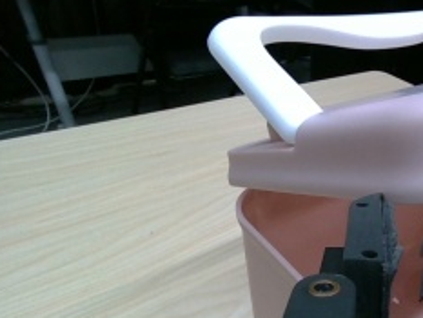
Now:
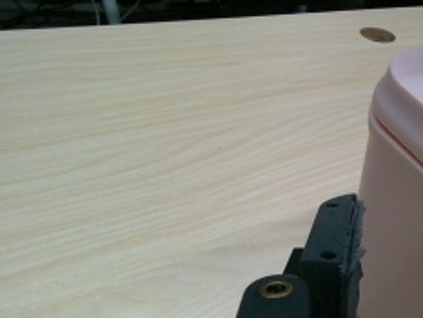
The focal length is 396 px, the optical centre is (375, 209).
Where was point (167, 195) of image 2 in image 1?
[102, 282]
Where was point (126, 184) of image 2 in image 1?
[63, 278]
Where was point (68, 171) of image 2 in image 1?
[7, 274]
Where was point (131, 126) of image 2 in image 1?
[69, 224]
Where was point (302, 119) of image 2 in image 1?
[228, 196]
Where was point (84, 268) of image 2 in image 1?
out of view
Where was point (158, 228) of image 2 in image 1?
[93, 313]
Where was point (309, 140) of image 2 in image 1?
[235, 215]
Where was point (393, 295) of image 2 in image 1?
out of view
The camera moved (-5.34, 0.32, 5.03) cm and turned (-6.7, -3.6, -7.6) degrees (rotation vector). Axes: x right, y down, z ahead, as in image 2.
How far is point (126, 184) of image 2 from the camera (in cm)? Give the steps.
Match in image 1: (63, 278)
Lens distortion: small
With the camera's turn undone = (63, 278) rotated by (6.7, 3.6, 7.6) degrees = (100, 191)
Disparity in x = 100 − 126 = -26 px
Pixels from centre = 100 − 375 = -275 px
Depth = (focal length × move right − pixels from centre × move ahead) / disparity = (396 × (-5.34) − (-275) × 5.03) / (-26) = (-2114.64 − (-1383.25)) / (-26) = -731.39 / (-26) = 28.1 cm
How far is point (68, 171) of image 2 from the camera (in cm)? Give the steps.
Match in image 1: (7, 274)
Lens distortion: too large to triangulate
Depth ≈ 27.1 cm
